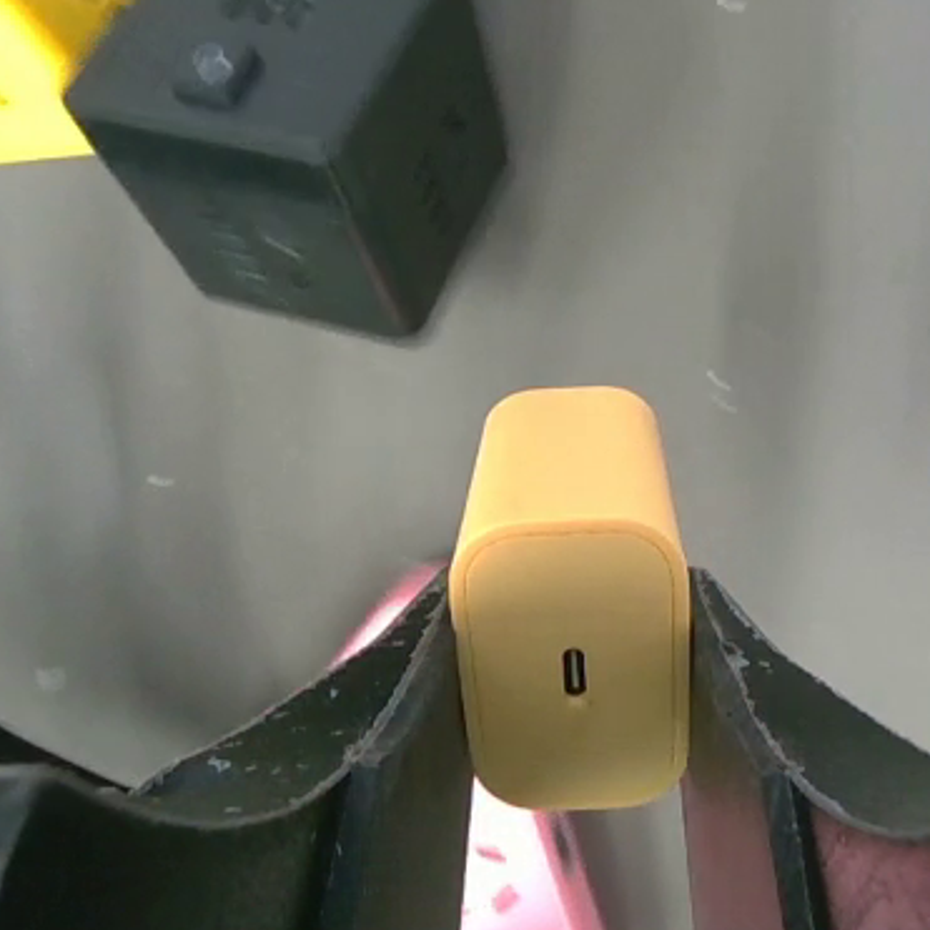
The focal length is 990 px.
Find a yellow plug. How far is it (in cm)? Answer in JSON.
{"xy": [570, 582], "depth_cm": 11.6}
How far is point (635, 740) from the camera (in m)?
0.125
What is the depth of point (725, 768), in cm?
9.7
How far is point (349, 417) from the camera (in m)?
0.266
